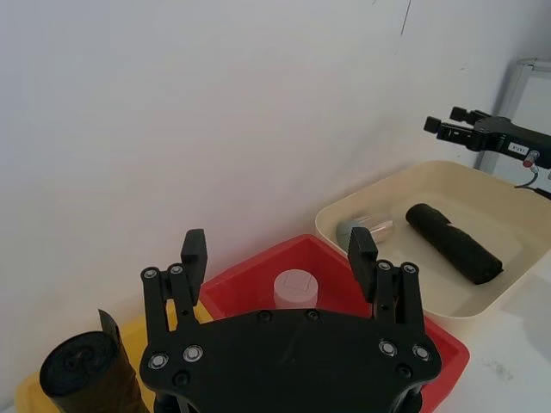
(1) Point (62,18) or point (403,386): which one is farther away from the camera?
Solution: I think point (62,18).
(2) Point (495,60) or point (73,286): which one is farther away from the camera?
Solution: I think point (495,60).
(3) Point (96,289) or point (88,131): which one is farther away from the camera?
Solution: I think point (96,289).
(4) How far do you reckon point (495,60) is from point (73,286)?
Solution: Roughly 87.5 cm.
